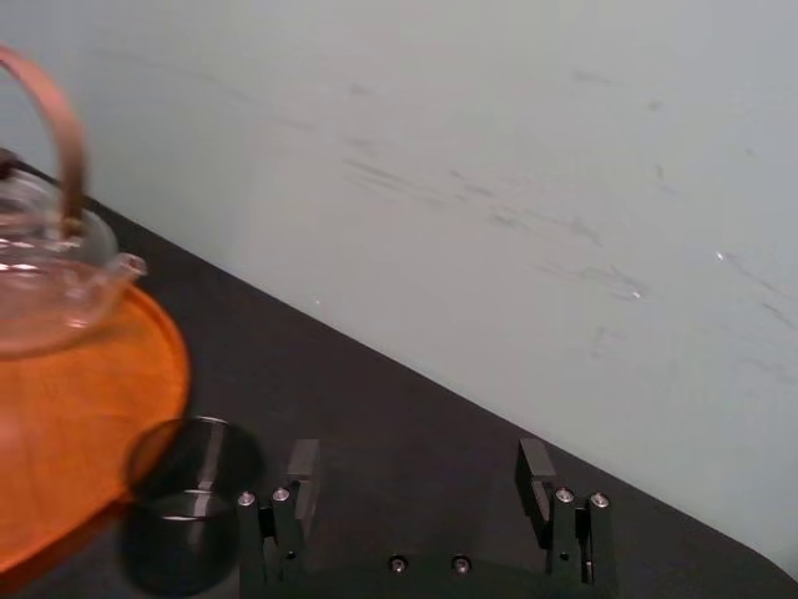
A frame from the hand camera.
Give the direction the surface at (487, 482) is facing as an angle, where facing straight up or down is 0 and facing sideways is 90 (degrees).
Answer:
0
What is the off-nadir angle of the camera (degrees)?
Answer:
65
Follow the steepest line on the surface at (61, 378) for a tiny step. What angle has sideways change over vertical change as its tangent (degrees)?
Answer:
89
